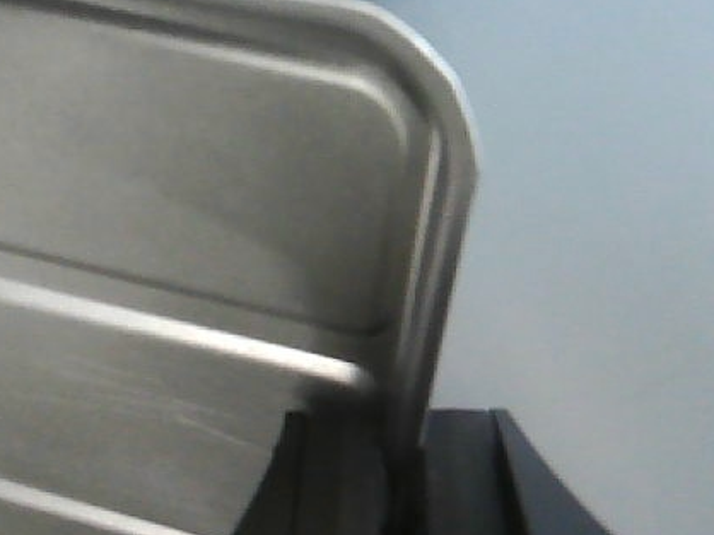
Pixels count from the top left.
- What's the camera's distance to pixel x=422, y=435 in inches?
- 4.2 inches
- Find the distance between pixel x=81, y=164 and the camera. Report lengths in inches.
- 4.9 inches
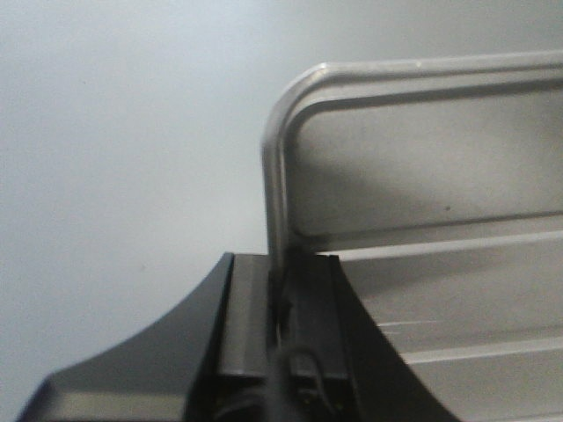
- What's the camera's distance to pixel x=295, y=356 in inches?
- 3.1 inches
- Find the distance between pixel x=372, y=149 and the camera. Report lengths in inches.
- 4.8 inches
